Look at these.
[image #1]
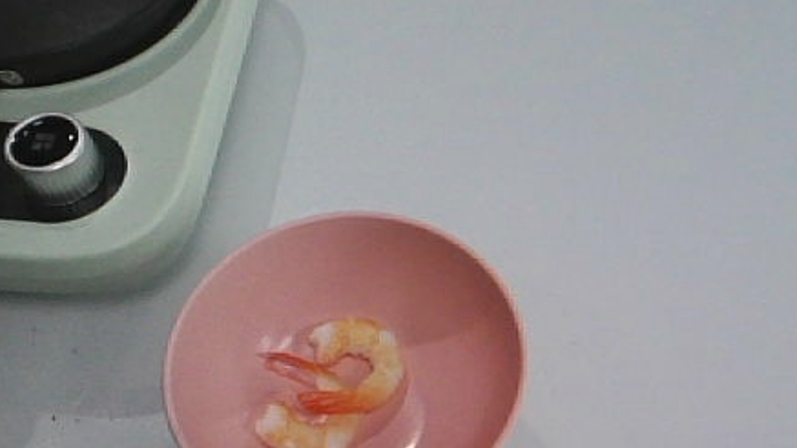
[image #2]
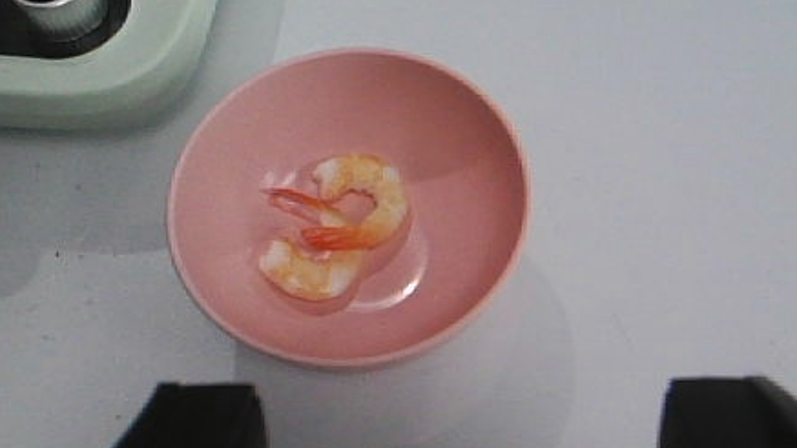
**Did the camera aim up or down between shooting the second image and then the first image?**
up

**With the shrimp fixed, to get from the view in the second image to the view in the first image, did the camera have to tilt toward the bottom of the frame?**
no

